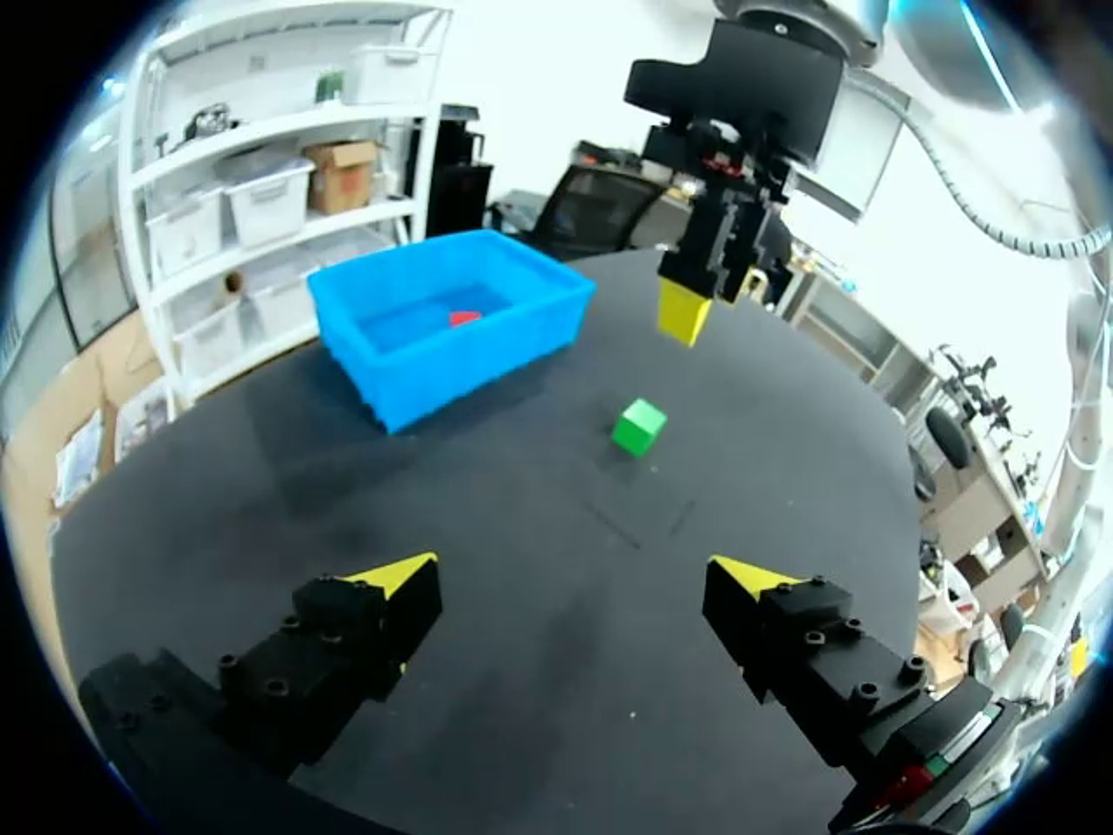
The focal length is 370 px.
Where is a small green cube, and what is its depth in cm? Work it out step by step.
Location: (644, 421)
Opposite edges: (625, 448), (653, 406)
Size in pixels = √((653 − 625)² + (448 − 406)²) = 50 px
Physical size ≈ 4.1 cm
Distance = focal length × physical size ÷ size in pixels = 370 × 4.1 ÷ 50 = 30.3 cm
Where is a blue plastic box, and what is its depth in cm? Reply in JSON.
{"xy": [388, 303], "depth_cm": 33.6}
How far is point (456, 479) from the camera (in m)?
0.239
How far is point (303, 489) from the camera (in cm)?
19.7
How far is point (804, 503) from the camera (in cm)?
31.1
